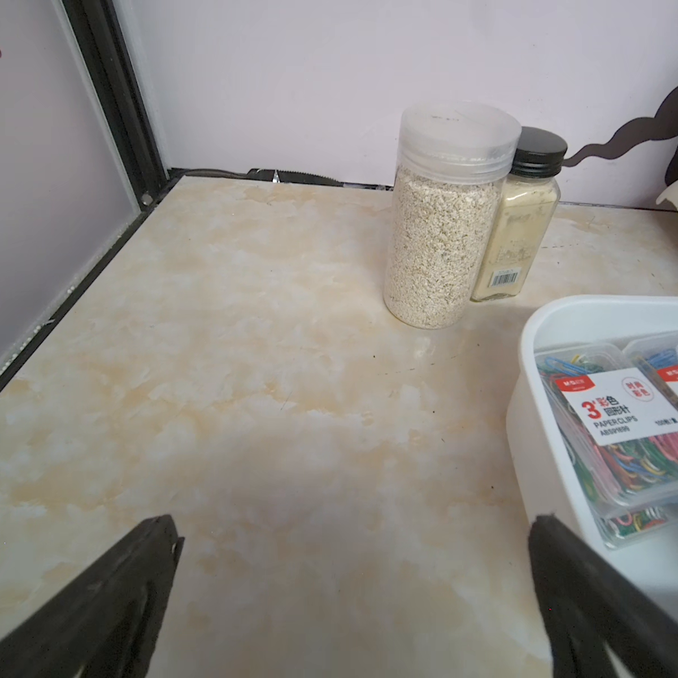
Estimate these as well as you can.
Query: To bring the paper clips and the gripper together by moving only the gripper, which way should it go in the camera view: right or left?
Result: right
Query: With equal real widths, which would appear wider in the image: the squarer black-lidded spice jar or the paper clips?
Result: the paper clips
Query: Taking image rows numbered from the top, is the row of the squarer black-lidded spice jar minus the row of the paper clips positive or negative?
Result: negative
